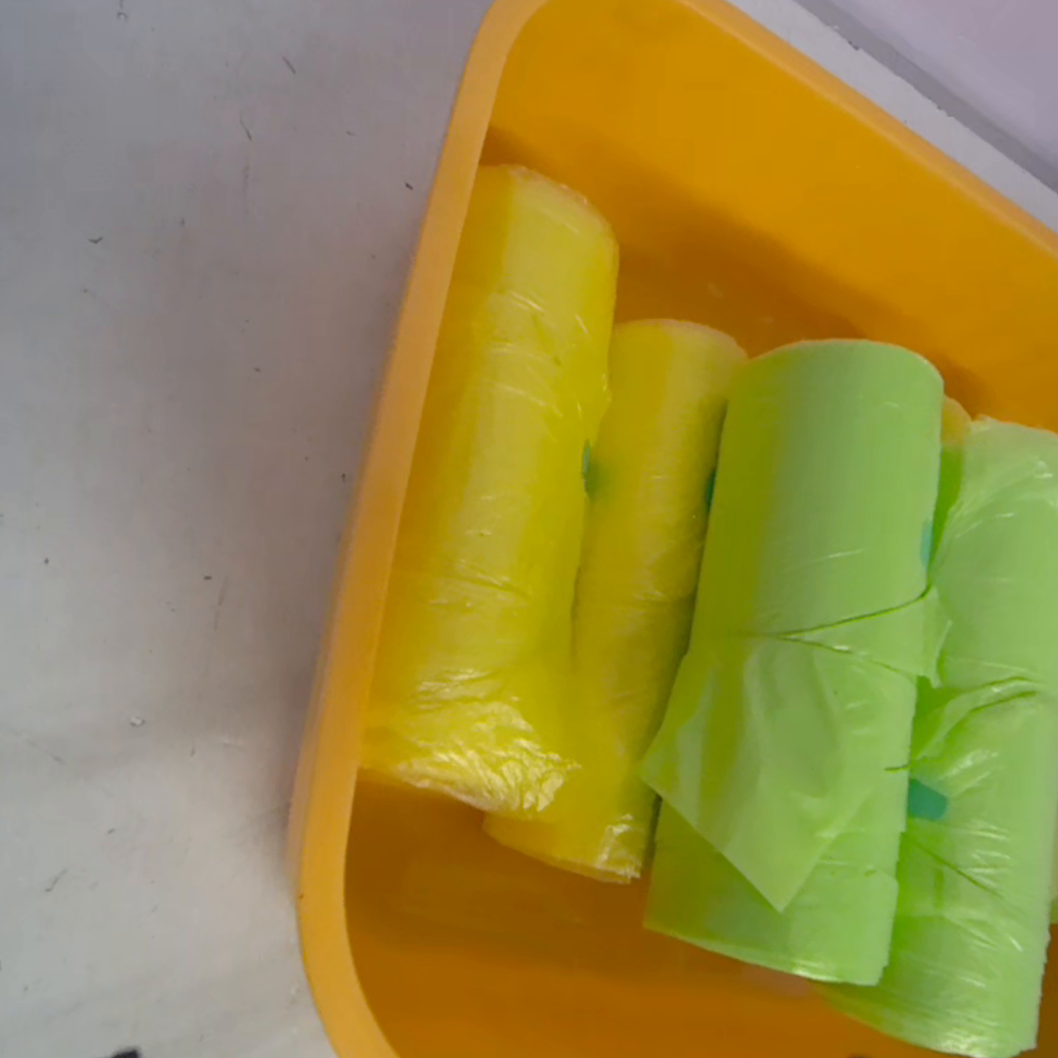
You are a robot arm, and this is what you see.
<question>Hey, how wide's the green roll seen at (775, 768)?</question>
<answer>The green roll seen at (775, 768): about 4.9 centimetres.</answer>
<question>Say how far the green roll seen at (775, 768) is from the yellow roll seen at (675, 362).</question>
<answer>Straight line: 10.3 centimetres.</answer>
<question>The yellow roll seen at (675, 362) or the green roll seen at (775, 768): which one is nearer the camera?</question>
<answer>The green roll is in front.</answer>
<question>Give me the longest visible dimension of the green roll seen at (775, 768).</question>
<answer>It comes to about 12.5 centimetres.</answer>
